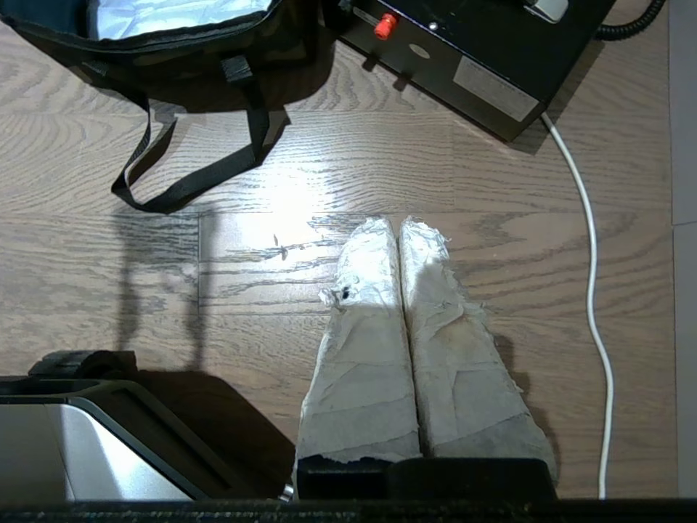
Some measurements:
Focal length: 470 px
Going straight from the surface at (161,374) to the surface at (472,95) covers 0.512 m.
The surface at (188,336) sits 0.604 m from the camera.
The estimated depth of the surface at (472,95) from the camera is 0.529 m.
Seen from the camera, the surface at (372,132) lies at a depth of 0.601 m.
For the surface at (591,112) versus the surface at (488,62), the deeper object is the surface at (591,112).
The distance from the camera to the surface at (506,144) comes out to 0.591 m.
